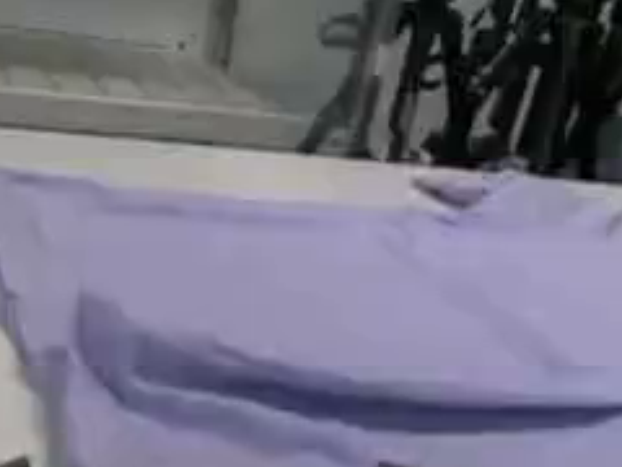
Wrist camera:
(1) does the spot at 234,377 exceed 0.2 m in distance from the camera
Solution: Yes
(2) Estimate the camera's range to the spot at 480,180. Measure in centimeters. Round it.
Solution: Approx. 73 cm
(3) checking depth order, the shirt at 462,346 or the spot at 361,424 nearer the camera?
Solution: The spot at 361,424
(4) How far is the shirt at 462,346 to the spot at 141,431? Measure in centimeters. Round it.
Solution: Approx. 18 cm
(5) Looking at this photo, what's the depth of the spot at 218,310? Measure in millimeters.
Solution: Approx. 383 mm
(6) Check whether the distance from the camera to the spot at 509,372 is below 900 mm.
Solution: Yes
